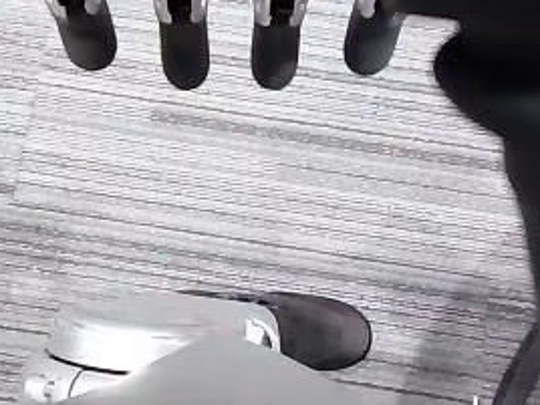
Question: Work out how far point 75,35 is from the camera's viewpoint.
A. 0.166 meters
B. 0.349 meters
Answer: A

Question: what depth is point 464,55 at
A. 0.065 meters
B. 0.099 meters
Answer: A

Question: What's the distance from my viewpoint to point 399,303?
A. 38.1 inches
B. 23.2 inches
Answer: B

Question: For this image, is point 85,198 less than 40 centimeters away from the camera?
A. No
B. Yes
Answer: A

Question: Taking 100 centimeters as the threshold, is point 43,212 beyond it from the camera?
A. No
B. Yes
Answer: A

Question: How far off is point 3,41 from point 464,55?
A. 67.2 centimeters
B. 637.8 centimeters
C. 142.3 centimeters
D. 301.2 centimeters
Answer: A

